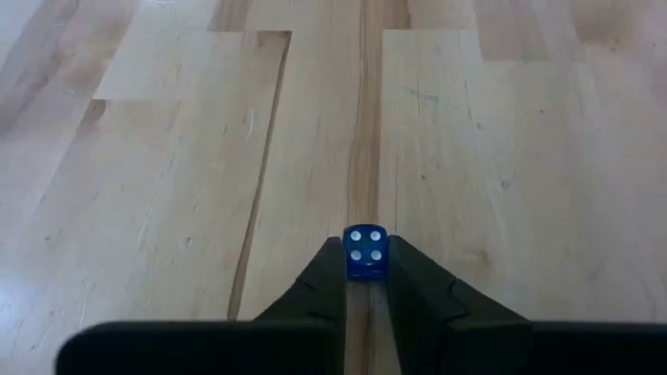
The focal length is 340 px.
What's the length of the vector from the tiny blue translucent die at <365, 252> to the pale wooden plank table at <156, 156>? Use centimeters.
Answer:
9.4 centimetres
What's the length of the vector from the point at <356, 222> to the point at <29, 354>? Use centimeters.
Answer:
11.3 centimetres
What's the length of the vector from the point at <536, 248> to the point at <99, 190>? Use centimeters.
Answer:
16.1 centimetres
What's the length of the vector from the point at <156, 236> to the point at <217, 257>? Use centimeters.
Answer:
2.5 centimetres
